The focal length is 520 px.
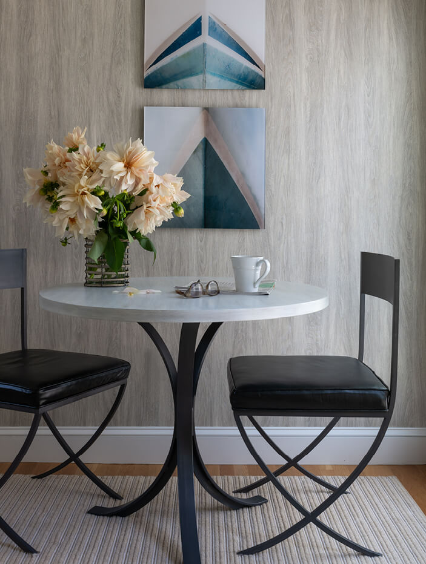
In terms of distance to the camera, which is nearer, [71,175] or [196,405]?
[71,175]

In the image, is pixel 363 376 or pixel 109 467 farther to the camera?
pixel 109 467

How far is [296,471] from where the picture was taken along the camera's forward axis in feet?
8.55

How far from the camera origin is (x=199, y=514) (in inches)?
85.8

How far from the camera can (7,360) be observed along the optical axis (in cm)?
212

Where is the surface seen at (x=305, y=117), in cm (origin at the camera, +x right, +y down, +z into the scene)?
(46, -82, 262)

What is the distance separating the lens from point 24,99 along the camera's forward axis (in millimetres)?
2607

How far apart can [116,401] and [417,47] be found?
7.27 ft

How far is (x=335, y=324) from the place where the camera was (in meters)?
2.70

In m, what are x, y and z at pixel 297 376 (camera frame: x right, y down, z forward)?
(0.30, 0.34, 1.87)

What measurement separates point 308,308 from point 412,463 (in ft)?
5.05

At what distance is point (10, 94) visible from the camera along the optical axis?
261cm

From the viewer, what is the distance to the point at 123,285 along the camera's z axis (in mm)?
2031

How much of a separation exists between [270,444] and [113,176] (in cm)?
134

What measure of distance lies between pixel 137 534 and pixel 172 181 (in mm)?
1357

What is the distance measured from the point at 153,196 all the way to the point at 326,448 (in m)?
1.65

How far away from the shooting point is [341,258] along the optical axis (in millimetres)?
2672

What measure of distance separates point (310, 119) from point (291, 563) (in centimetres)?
197

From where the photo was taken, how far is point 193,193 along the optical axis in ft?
8.63

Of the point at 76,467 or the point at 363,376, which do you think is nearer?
the point at 363,376

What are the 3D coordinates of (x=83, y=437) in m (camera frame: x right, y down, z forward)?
(-0.67, 0.81, 2.72)
